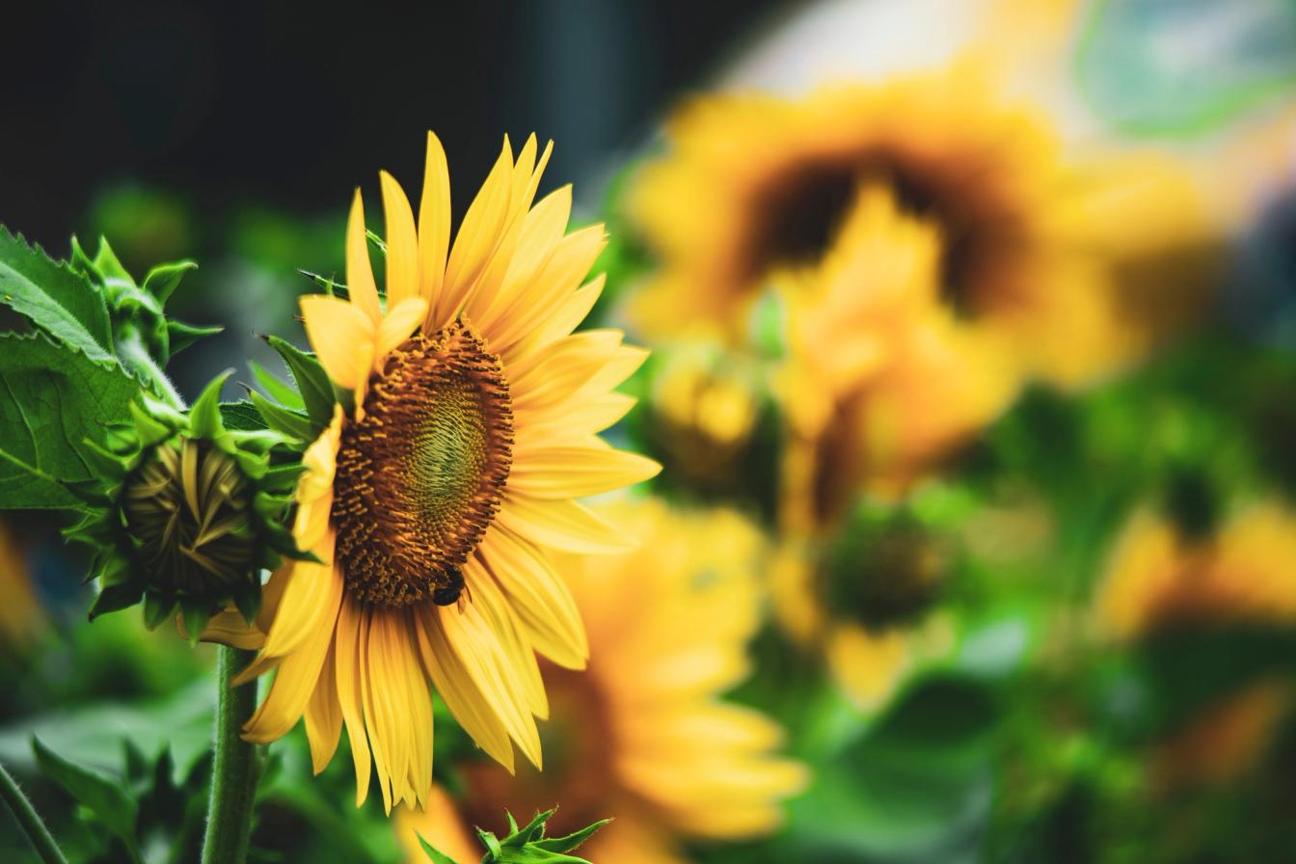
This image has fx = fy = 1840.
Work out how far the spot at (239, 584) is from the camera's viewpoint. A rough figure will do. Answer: 46 centimetres
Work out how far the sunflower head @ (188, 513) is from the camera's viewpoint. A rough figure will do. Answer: 46 centimetres
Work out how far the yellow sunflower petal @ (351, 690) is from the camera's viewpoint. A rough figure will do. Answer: 49 centimetres
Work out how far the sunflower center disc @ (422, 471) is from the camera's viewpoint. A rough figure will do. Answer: 52 centimetres
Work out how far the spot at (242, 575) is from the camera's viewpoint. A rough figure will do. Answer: 46 centimetres
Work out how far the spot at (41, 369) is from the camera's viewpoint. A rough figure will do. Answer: 49 centimetres
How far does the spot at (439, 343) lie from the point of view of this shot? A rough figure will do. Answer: 52 centimetres
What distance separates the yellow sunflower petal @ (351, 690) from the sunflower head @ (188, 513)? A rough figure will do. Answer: 7 centimetres
